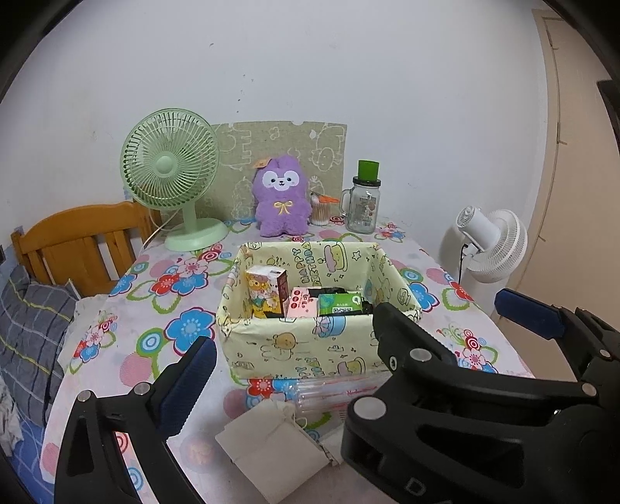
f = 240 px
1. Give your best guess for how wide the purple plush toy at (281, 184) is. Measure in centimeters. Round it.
12 cm
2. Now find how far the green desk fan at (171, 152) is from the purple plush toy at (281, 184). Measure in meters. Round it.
0.28 m
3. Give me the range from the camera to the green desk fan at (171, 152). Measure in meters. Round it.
0.35 m
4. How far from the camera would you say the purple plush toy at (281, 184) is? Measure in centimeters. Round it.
55 cm
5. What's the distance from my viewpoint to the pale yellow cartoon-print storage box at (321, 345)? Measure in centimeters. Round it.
21 cm
